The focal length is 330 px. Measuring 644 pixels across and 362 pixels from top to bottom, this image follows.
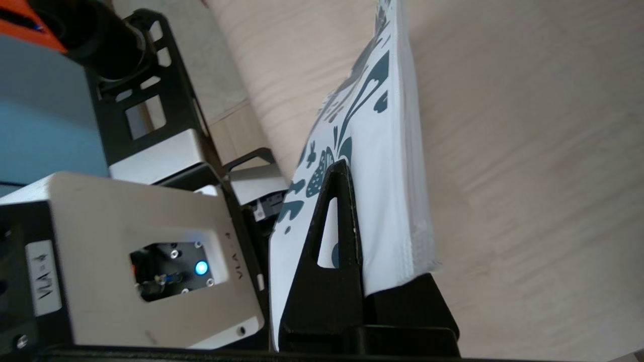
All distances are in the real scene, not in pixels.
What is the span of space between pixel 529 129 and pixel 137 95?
0.517 metres

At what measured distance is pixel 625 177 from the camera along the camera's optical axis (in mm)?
228

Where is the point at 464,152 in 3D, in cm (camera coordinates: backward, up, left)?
(-25.6, 2.3, -11.3)

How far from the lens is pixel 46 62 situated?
92.0cm

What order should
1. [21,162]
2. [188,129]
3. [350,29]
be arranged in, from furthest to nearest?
[21,162] > [188,129] > [350,29]

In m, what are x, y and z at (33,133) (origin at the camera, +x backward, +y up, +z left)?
(-0.953, 0.140, 0.854)

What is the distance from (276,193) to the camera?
2.848 ft

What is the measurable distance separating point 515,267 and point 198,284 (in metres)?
0.376

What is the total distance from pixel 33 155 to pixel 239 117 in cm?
66.8

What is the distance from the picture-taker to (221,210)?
426 millimetres

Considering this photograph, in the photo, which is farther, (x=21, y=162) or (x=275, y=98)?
(x=21, y=162)

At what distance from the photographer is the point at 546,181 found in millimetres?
239

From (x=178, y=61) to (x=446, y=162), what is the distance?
43.1 centimetres

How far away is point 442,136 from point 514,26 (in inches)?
4.26

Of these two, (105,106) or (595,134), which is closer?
(595,134)

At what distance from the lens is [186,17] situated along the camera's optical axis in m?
1.415

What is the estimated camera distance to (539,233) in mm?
234

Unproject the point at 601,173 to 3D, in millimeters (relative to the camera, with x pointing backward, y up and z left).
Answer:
(-231, 5, -203)

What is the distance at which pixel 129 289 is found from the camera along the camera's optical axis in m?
0.225

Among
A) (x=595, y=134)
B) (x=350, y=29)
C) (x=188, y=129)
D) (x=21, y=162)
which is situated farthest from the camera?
(x=21, y=162)

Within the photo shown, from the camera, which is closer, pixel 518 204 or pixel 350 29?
pixel 518 204

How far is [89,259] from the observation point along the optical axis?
205 millimetres

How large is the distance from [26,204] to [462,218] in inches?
11.37
